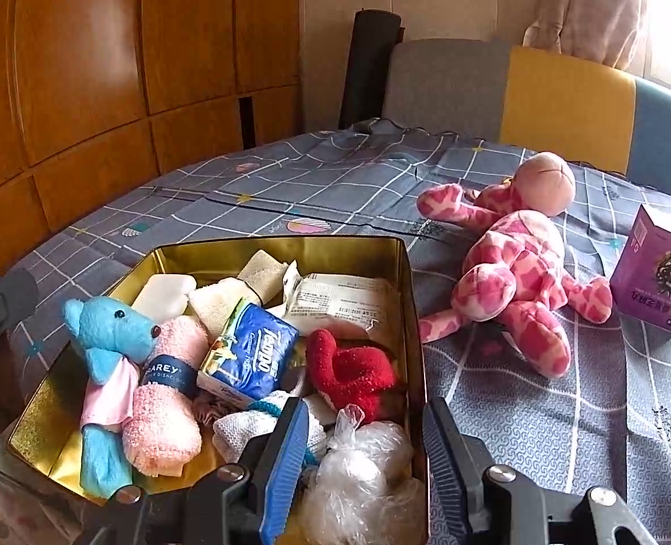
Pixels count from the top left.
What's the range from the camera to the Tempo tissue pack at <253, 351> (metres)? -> It's about 0.23m away.
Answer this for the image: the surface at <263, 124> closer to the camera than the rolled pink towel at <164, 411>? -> No.
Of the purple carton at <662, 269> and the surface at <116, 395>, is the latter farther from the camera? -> No.
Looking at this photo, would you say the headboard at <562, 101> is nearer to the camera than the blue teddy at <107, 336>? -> No.
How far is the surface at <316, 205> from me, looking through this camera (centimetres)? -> Approximately 54cm.
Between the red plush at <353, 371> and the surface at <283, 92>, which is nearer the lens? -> The red plush at <353, 371> is closer.
